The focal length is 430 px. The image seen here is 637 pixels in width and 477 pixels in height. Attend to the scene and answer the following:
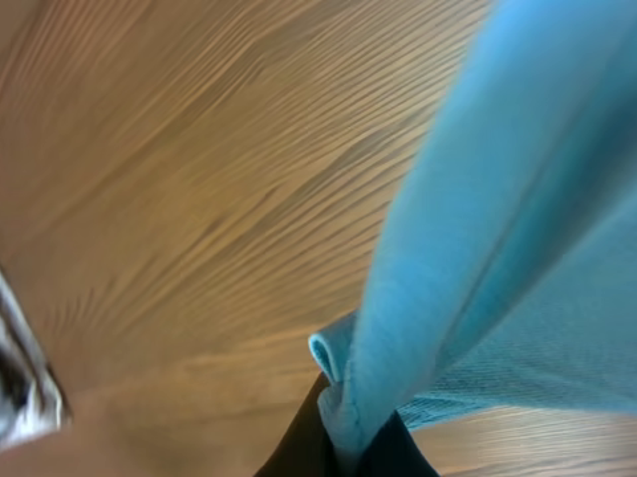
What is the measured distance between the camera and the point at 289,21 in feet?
1.005

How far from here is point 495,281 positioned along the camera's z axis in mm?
239

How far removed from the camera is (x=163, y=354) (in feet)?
1.667

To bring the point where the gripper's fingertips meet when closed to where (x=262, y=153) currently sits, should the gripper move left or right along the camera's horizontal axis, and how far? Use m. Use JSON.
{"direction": "left", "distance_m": 0.051}

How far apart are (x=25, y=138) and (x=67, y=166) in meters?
0.067

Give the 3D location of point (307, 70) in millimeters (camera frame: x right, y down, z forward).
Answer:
(-8, -122, 312)

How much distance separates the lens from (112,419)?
614 millimetres

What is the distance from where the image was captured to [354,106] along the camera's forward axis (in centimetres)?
30.4

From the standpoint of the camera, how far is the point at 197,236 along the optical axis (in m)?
0.420

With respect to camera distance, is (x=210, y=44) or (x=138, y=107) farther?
(x=138, y=107)

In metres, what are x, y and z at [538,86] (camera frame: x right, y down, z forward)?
(0.111, -0.077, 0.208)

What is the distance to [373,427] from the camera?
2.60 inches

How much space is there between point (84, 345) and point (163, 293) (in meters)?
0.198

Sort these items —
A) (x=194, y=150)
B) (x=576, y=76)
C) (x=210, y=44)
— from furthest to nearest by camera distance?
(x=194, y=150) → (x=210, y=44) → (x=576, y=76)

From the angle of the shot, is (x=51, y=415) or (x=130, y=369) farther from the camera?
(x=51, y=415)

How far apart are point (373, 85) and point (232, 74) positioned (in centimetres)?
11.9

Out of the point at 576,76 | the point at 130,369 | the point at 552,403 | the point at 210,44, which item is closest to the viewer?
the point at 576,76

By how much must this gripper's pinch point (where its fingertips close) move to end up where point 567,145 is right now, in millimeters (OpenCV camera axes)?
(119, -81, 112)

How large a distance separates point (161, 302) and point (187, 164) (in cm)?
16.8

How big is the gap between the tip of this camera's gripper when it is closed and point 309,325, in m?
0.298

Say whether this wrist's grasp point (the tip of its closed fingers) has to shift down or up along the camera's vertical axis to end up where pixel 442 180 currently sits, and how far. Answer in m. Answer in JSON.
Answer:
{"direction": "up", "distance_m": 0.067}

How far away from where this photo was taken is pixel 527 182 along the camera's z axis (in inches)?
8.53

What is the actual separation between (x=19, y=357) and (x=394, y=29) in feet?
2.107

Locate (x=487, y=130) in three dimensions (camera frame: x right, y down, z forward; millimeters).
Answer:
(90, -58, 223)

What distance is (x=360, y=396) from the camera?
7.8cm

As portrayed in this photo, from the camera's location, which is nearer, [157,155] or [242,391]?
[157,155]

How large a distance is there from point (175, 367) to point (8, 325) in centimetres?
28.4
